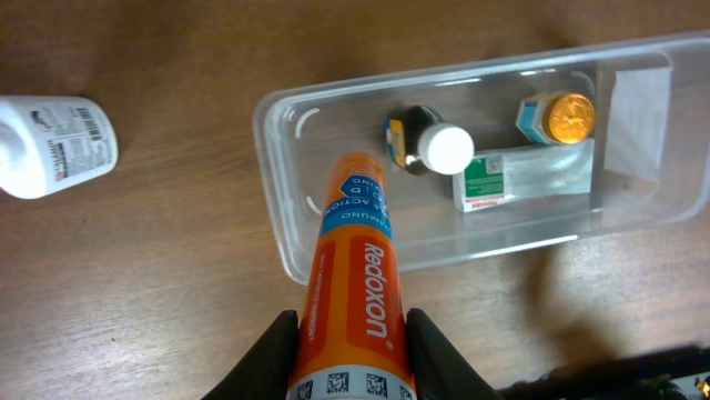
Does the camera see the spot at column 693, row 369 at a greater distance than the spot at column 539, row 173? Reply YES or NO.
YES
If I'm looking through this camera, how far away is the spot at column 52, row 125?
~23.4 cm
Is the spot at column 385, row 339 nearer than 20 cm to the camera or not? Reply YES or NO.
YES
